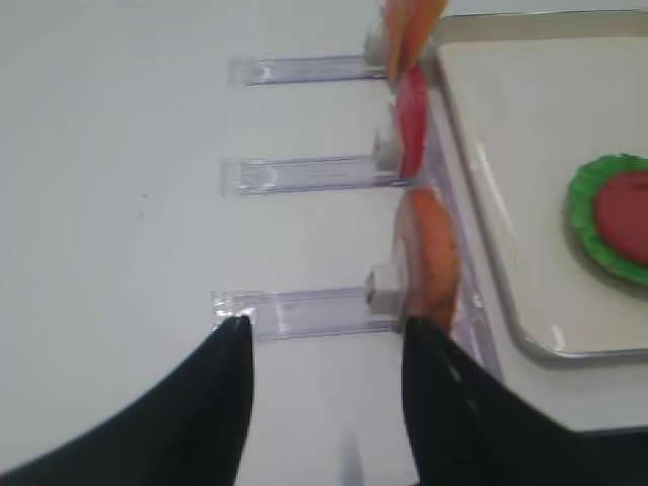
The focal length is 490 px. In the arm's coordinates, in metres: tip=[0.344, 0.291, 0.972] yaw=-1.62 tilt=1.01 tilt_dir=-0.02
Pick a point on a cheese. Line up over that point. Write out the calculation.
Cheese: at (409, 25)
Spot straight below the gripper: (342, 479)
Offset right in the picture ≈ 0.068 m
Offset up in the picture ≈ 0.343 m
Picture right, in the arm's axes = (cos(yaw), sin(yaw)) = (cos(-1.62), sin(-1.62)) = (-0.049, -0.999)
Picture up, in the arm's axes = (-sin(yaw), cos(yaw)) = (0.999, -0.049)
Move = offset right * picture right + offset up * picture up = 0.068 * (-0.049, -0.999) + 0.343 * (0.999, -0.049) = (0.339, -0.085) m
Target = tip + move = (0.344, 0.291) + (0.339, -0.085) = (0.683, 0.206) m
Distance to move = sqrt(0.339^2 + (-0.085)^2) = 0.349 m
Lined up already (within 0.02 m)? 0.349 >= 0.02, so no
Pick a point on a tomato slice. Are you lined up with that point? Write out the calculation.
Tomato slice: at (411, 138)
Spot straight below the gripper: (342, 479)
Offset right in the picture ≈ 0.057 m
Offset up in the picture ≈ 0.209 m
Picture right, in the arm's axes = (cos(yaw), sin(yaw)) = (cos(-1.62), sin(-1.62)) = (-0.049, -0.999)
Picture up, in the arm's axes = (-sin(yaw), cos(yaw)) = (0.999, -0.049)
Move = offset right * picture right + offset up * picture up = 0.057 * (-0.049, -0.999) + 0.209 * (0.999, -0.049) = (0.206, -0.067) m
Target = tip + move = (0.344, 0.291) + (0.206, -0.067) = (0.550, 0.224) m
Distance to move = sqrt(0.206^2 + (-0.067)^2) = 0.217 m
Lined up (within 0.02 m)? 0.217 >= 0.02, so no
